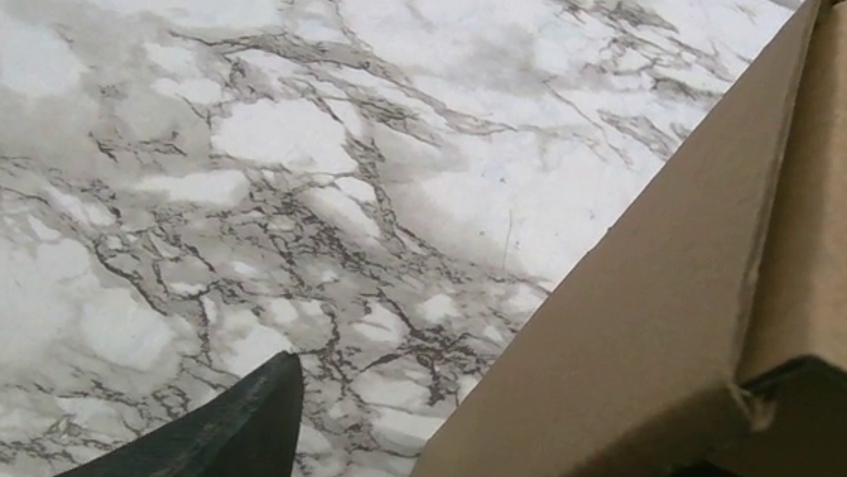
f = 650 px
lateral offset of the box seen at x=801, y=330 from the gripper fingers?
right 36 millimetres
